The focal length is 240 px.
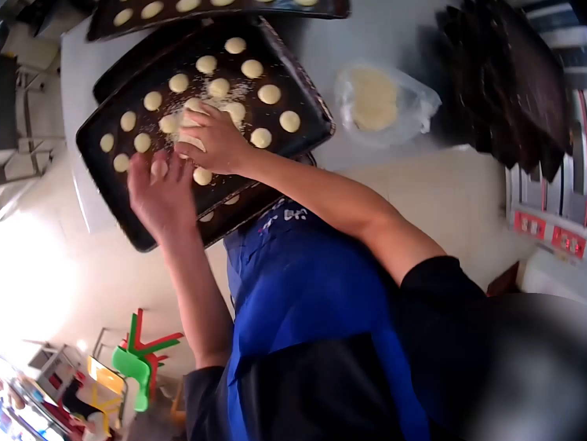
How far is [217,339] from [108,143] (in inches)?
21.94

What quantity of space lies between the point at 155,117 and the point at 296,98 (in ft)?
1.175

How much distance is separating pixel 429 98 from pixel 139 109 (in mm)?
762

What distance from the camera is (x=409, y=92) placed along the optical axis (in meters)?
0.563

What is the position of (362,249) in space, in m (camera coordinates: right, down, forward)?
(0.110, 0.046, 0.374)

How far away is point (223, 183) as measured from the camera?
0.573 metres

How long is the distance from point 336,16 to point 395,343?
0.549 m

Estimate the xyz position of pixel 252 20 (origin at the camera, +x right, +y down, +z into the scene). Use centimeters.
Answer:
(-8.6, -49.8, 44.6)

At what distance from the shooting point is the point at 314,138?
566mm

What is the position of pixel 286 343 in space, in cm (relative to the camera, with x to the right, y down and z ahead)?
(-0.4, 12.7, 22.9)

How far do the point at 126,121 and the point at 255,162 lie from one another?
0.404m

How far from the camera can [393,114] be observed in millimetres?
607

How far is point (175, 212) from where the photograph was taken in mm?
315

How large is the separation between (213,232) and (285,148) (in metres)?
0.300

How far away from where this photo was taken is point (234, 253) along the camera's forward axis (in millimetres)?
582

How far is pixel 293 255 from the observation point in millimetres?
378

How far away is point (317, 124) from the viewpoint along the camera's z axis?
0.556 metres

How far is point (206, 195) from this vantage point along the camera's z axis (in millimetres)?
570
